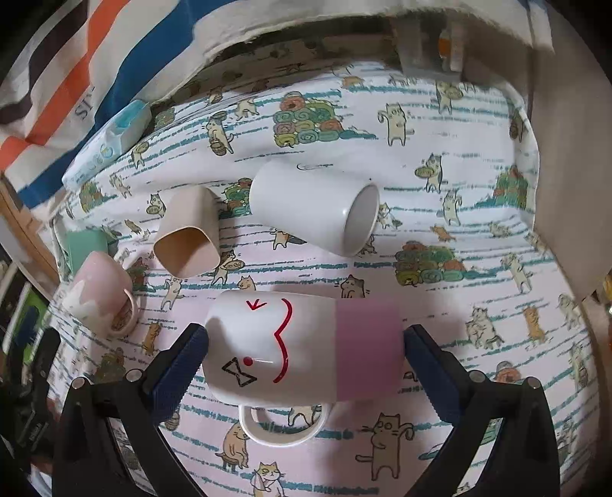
In terms of depth, which comes first from the camera: the spot at (331,433) or the spot at (141,212)?
A) the spot at (141,212)
B) the spot at (331,433)
Answer: B
From the camera, how far is the spot at (398,127)?
A) 17.6 inches
B) 8.5 inches
Answer: B
Check if the spot at (288,220) is closer to camera than the spot at (350,220).
A) No
B) Yes
Answer: A
